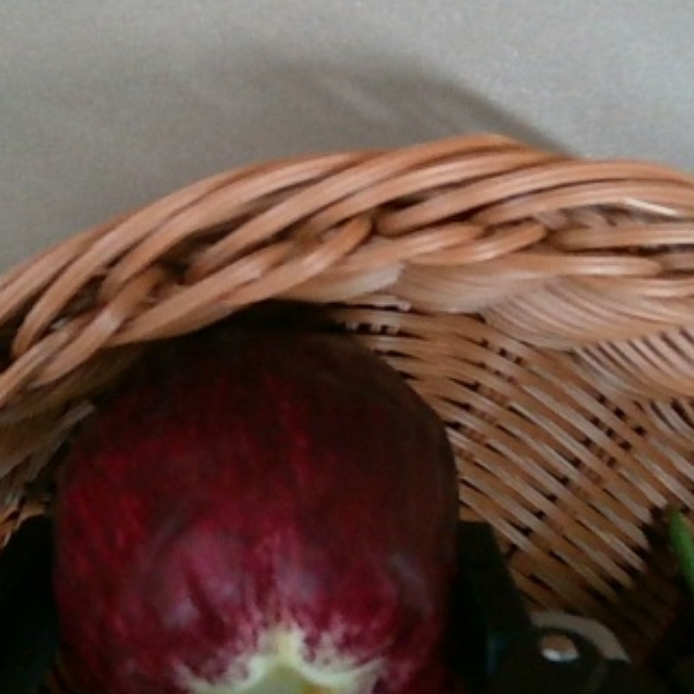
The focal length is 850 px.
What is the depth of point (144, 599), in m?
0.11
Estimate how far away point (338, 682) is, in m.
0.11
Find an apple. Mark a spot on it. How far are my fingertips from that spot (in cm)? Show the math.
Where the fingertips would meet: at (256, 585), depth ≈ 16.4 cm
Apple: at (253, 573), depth ≈ 10.9 cm
Ahead = object depth - fingertip depth = 10.9 - 16.4 = -5.5 cm
Right of the fingertips ≈ 0.3 cm
Down from the fingertips ≈ -2.3 cm
Total distance = sqrt(ahead^2 + right^2 + down^2) = sqrt((-5.5)^2 + 0.3^2 + (-2.3)^2) = 6.0 cm
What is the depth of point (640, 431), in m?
0.19
